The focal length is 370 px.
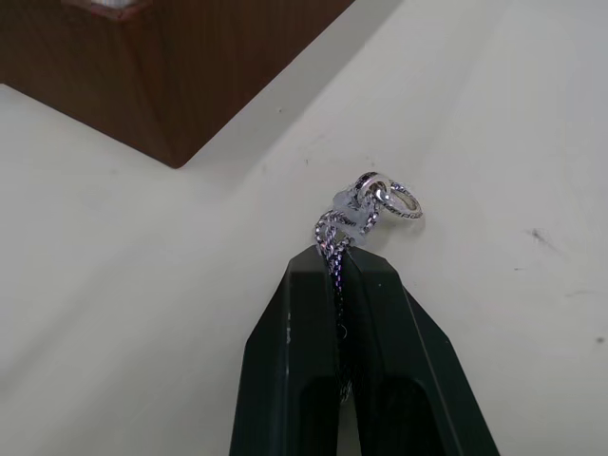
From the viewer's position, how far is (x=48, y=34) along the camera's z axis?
0.335 feet

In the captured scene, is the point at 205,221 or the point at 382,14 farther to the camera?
the point at 382,14

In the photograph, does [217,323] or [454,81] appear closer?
[217,323]

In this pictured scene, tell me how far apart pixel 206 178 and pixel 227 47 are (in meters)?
0.04

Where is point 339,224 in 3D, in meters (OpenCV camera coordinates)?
(0.010, -0.001, 0.105)

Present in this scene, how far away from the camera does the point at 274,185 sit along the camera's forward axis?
0.12m

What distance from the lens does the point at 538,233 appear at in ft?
0.38

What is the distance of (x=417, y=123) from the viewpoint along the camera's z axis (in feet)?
0.47

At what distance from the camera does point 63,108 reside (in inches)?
5.35

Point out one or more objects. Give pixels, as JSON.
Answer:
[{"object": "chain", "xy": [366, 212]}]

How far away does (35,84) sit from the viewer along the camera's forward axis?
13.2 centimetres

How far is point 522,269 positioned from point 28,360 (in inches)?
5.32

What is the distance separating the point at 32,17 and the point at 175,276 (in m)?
0.08

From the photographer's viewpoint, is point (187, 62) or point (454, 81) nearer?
point (187, 62)

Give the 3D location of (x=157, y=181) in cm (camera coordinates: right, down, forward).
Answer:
(-4.9, -1.5, 12.4)

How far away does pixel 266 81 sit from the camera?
0.492ft

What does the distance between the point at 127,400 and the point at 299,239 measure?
6.0cm

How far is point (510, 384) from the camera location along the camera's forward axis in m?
0.09
